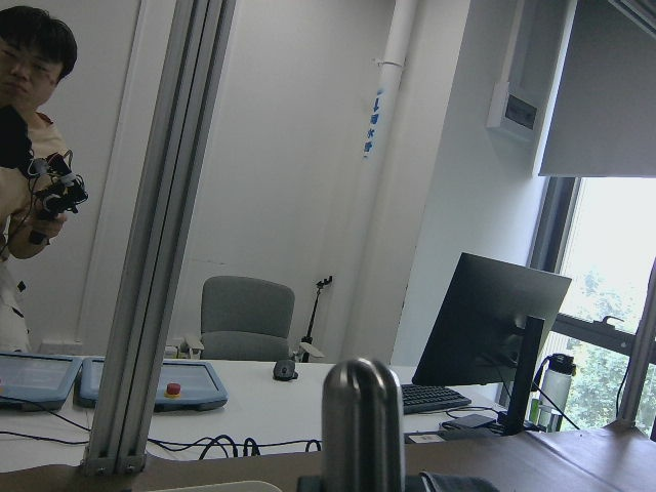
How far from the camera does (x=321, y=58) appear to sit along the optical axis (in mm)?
2790

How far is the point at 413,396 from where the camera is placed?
136.7cm

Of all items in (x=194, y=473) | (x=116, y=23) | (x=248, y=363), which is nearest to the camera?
(x=194, y=473)

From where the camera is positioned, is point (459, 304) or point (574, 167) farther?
point (574, 167)

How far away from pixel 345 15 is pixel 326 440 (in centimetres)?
306.4

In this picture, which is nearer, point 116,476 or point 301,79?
point 116,476

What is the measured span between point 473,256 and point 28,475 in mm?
857

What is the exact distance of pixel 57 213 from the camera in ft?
3.780

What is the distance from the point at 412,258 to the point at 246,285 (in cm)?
84.7

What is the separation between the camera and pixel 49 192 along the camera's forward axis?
1147 millimetres

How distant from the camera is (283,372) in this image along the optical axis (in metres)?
1.338

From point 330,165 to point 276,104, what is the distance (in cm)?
49.5

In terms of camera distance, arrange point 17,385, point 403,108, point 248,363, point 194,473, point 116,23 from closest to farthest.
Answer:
point 194,473, point 17,385, point 248,363, point 116,23, point 403,108

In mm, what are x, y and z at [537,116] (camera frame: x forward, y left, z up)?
(2715, -1191, 755)

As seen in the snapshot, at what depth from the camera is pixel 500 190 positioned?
8.804 ft

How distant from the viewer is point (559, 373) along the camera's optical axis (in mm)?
1299

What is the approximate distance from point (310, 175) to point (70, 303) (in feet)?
4.782

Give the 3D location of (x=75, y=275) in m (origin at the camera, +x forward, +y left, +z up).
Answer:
(2.308, 1.226, -0.128)

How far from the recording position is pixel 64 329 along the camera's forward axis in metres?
2.316

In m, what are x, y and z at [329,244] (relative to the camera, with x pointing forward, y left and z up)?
(2.982, -0.006, 0.027)

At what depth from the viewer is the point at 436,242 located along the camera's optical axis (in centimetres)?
248.1

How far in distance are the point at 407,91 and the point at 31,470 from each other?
8.114 feet
